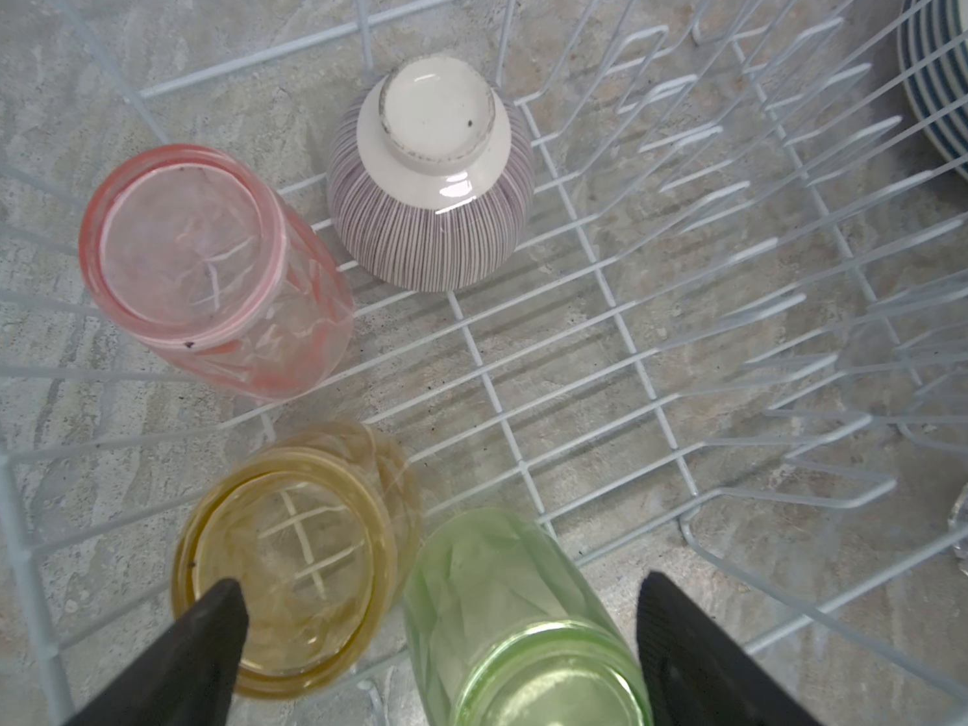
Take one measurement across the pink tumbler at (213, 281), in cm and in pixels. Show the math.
True size ≈ 6.1 cm
Opposite edges: (159, 355), (278, 195)
Apparent size = √((278 - 159)² + (355 - 195)²) = 199 px
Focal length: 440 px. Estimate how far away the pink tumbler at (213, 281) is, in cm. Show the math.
Distance from the camera = focal length · true size / apparent size = 440 · 6.1 / 199 = 13.5 cm
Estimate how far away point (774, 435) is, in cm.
25.8
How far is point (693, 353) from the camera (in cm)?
26.3
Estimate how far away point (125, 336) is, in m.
0.244
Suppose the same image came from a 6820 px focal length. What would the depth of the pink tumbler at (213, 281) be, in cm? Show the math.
Distance from the camera = focal length · true size / apparent size = 6820 · 6.1 / 199 = 209.1 cm
